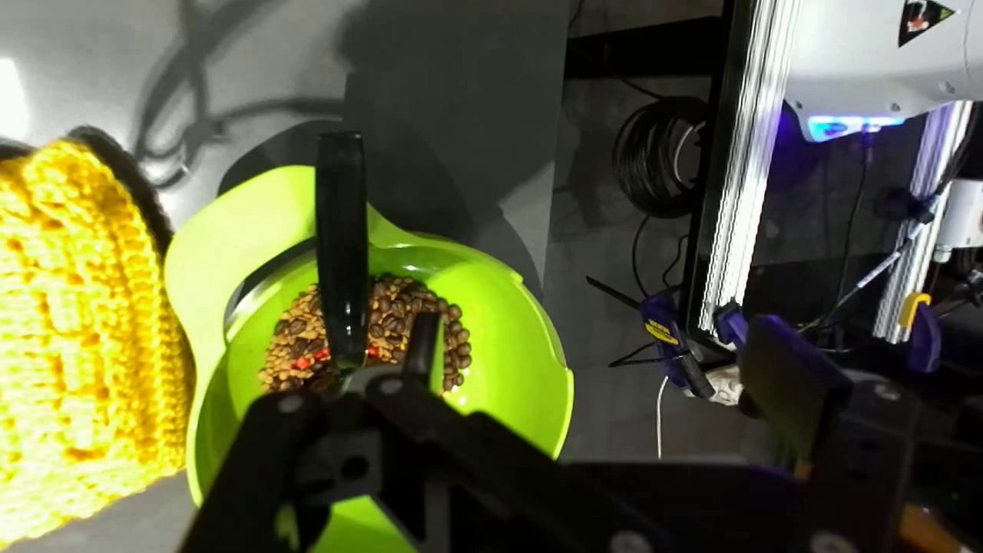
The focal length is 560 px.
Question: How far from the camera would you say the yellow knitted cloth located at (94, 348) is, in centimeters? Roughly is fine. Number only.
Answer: 25

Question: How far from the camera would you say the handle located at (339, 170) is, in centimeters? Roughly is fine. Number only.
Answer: 21

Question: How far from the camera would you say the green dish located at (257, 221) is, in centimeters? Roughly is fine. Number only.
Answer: 23

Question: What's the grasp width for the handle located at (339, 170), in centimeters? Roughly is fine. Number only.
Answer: 2

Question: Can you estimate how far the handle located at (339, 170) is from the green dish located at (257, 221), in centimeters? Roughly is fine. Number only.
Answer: 5

